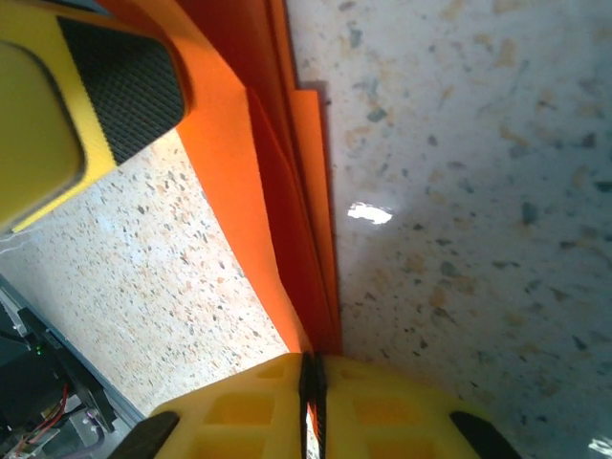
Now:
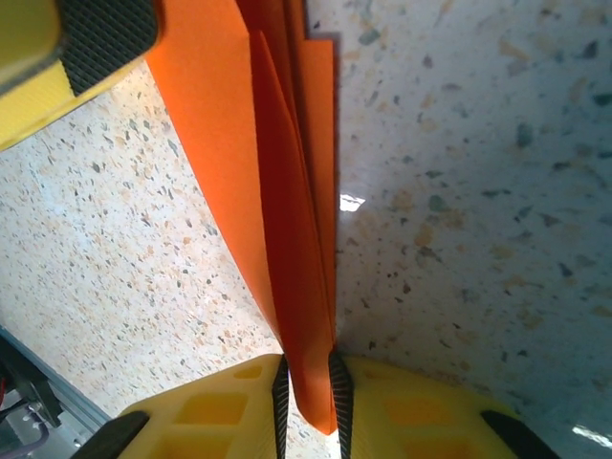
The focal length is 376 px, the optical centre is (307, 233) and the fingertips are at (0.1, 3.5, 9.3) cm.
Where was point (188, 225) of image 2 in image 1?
[221, 266]
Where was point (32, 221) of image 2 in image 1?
[88, 250]
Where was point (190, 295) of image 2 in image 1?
[225, 328]
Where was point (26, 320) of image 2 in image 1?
[84, 334]
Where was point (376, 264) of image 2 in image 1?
[393, 319]
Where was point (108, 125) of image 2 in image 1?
[150, 175]
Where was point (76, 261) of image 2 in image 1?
[126, 288]
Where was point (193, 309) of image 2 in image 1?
[228, 341]
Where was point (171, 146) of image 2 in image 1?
[204, 197]
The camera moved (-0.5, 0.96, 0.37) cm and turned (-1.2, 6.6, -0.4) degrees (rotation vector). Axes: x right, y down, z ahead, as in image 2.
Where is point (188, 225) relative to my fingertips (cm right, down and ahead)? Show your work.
In image 1: (221, 266)
Lens distortion: small
With the camera's turn undone = (221, 266) rotated by (1.2, -6.6, 0.4) degrees = (174, 258)
Disparity in y = 258 - 225 = 33 px
Pixels from centre = 258 - 233 = 25 px
Depth = (focal length * move down - pixels from centre * move ahead) / disparity = (376 * 0.96 - 25 * 0.37) / 33 = (360.96 - 9.25) / 33 = 351.71 / 33 = 10.7 cm
Right of the camera = (x - centre x) * depth / focal length = (188 - 307) * 10.7 / 376 = -3.4 cm
Down from the camera = (y - centre y) * depth / focal length = (225 - 233) * 10.7 / 376 = -0.2 cm
From the fingertips = (right, down, depth) - fingertips = (-3.4, -0.2, 10.7) - (0.1, 3.5, 9.3) = (-3.5, -3.7, 1.4) cm
Would the fingertips close on that exact spot? no
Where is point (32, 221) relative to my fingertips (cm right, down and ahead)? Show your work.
In image 1: (88, 250)
Lens distortion: small
With the camera's turn undone = (88, 250) rotated by (1.2, -6.6, 0.4) degrees = (26, 241)
Disparity in y = 241 - 221 = 20 px
Pixels from centre = 241 - 233 = 8 px
Depth = (focal length * move down - pixels from centre * move ahead) / disparity = (376 * 0.96 - 8 * 0.37) / 20 = (360.96 - 2.96) / 20 = 358 / 20 = 17.9 cm
Right of the camera ~ -13.3 cm
Down from the camera ~ -0.6 cm
From the fingertips = (right, down, depth) - fingertips = (-13.3, -0.6, 17.9) - (0.1, 3.5, 9.3) = (-13.4, -4.1, 8.6) cm
Would the fingertips close on that exact spot? no
